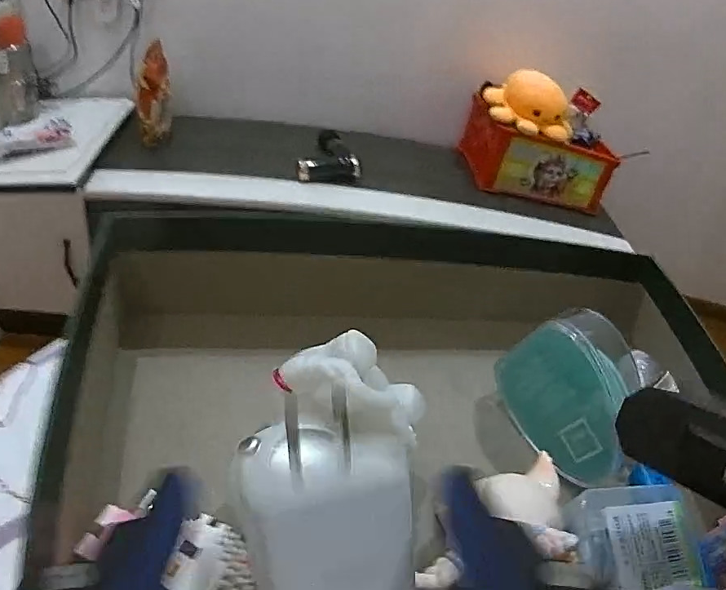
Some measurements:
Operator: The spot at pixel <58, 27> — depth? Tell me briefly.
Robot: 891 mm.
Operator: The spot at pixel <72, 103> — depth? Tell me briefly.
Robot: 993 mm.
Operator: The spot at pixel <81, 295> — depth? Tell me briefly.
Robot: 151 mm.
